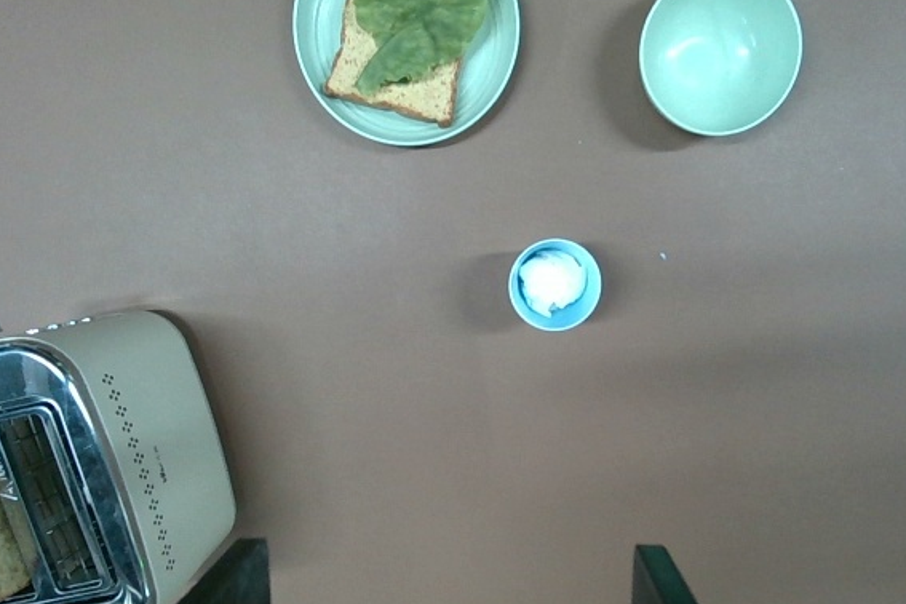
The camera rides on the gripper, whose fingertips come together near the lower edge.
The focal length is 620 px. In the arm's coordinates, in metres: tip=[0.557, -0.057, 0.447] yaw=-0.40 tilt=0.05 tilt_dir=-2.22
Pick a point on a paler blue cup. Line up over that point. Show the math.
Paler blue cup: pixel (556, 285)
Going straight down, the gripper lands at: (486, 343)
Offset right in the picture ≈ 0.065 m
Offset up in the picture ≈ 0.059 m
Picture right, in the arm's axes = (cos(yaw), sin(yaw)) = (cos(-0.40), sin(-0.40)) = (0.921, -0.389)
Picture up, in the arm's axes = (-sin(yaw), cos(yaw)) = (0.389, 0.921)
Move = offset right × picture right + offset up × picture up = 0.065 × (0.921, -0.389) + 0.059 × (0.389, 0.921) = (0.083, 0.029) m
Target = tip + move = (0.557, -0.057) + (0.083, 0.029) = (0.640, -0.028) m
Length of the move = √(0.083² + 0.029²) = 0.088 m
Lined up already (within 0.02 m)? 0.088 ≥ 0.02, so no
